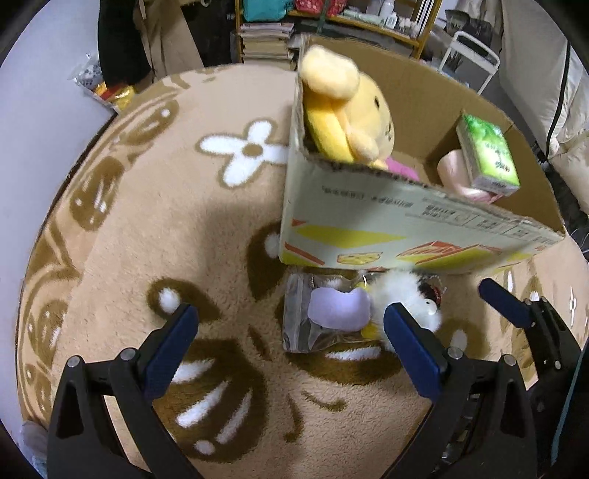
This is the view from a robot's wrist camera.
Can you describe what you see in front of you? An open cardboard box holding a yellow plush toy and other items sits on a tan and brown patterned fabric, with a clear plastic package lying in front of it and black gripper parts at the edges of the view.
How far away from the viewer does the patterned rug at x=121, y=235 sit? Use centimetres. 16.5 centimetres
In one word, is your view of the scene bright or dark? Bright
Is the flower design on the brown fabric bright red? No, it's white.
